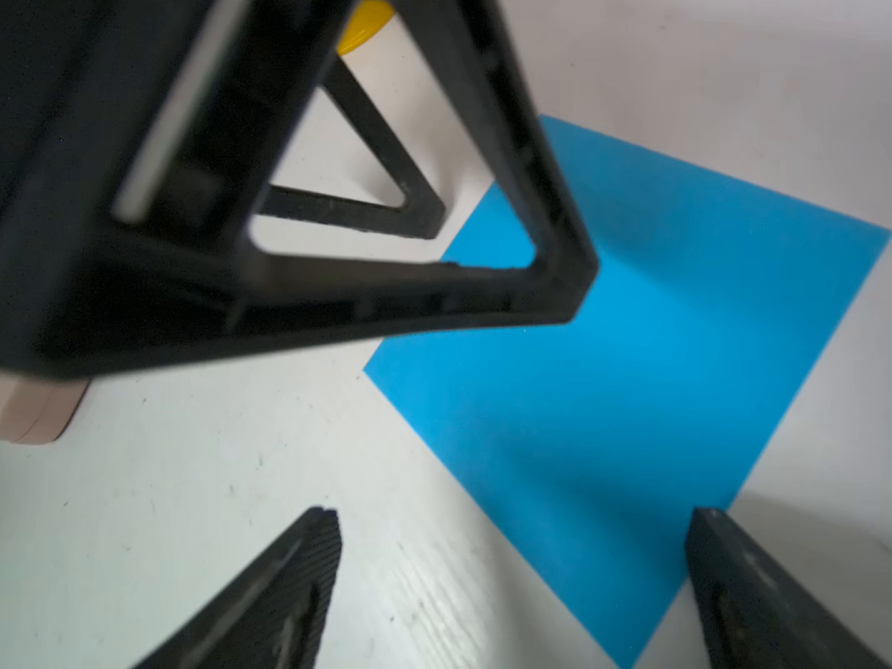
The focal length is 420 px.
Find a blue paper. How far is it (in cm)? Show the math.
Position in the image: (602, 423)
Opposite edges: (495, 523), (709, 170)
Size in the image = sqrt((709 - 495)**2 + (523 - 170)**2) = 413 px
Physical size ~ 11.6 cm
Distance = focal length * physical size / size in the image = 420 * 11.6 / 413 = 11.8 cm
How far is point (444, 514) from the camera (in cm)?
12.6
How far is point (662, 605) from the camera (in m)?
0.097
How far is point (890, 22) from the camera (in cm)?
12.2
